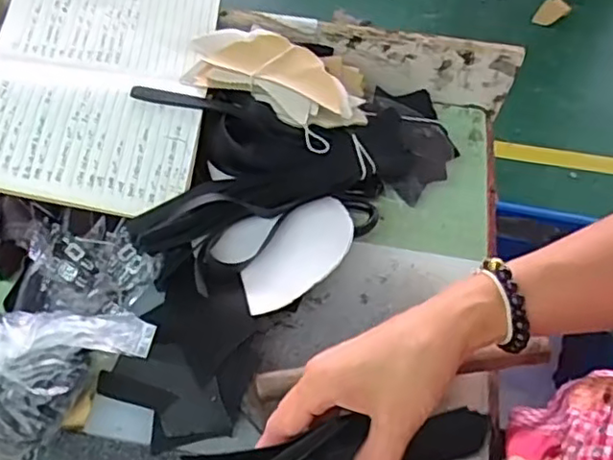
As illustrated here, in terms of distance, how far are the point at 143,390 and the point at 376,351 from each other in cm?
23.6

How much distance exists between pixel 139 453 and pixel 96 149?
10.00 inches

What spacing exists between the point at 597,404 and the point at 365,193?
10.29 inches

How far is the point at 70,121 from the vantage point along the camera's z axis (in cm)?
53.3

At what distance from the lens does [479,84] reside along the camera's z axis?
654 millimetres

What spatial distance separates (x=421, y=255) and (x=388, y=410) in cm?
24.6

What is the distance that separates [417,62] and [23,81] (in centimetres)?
38.4

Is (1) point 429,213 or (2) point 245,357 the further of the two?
(1) point 429,213

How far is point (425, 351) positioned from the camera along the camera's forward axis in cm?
33.1

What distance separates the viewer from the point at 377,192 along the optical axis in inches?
23.77

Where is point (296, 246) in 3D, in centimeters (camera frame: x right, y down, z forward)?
(-0.9, 1.4, 54.5)

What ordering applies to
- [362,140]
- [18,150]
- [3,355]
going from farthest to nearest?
[362,140] → [18,150] → [3,355]

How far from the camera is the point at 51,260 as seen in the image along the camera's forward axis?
0.521 m

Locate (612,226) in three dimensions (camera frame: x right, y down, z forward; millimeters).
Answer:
(169, -3, 355)

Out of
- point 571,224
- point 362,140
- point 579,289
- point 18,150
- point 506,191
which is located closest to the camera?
point 579,289

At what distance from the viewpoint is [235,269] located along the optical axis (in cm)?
51.6

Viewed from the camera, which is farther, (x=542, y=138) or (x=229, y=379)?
(x=542, y=138)

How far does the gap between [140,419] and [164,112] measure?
26.5 cm

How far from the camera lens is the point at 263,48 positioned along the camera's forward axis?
582mm

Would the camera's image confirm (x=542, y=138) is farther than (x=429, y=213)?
Yes

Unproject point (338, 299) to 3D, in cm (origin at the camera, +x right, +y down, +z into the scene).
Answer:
(2.7, 5.9, 54.1)

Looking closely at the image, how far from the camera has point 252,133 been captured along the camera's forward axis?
58.0 cm

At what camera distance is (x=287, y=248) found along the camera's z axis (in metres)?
0.543
